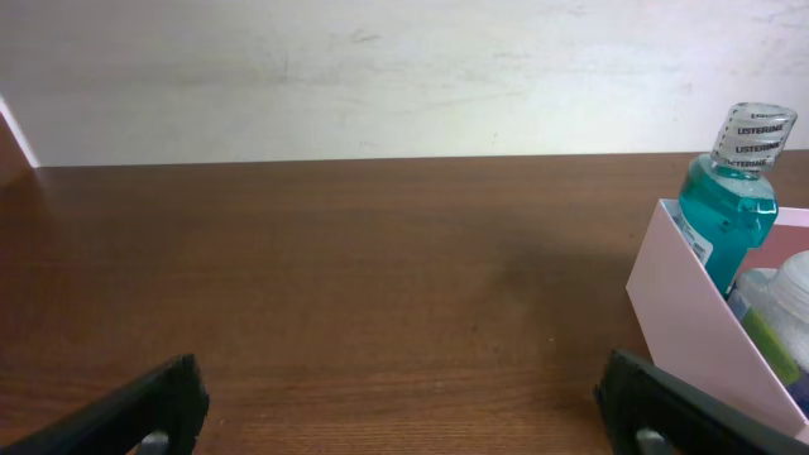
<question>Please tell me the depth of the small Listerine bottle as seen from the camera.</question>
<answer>25.0 cm</answer>
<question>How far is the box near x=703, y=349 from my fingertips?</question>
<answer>24.0 cm</answer>
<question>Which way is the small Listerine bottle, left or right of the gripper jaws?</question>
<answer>right</answer>
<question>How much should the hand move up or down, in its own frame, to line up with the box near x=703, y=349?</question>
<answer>down: 10.2 cm</answer>
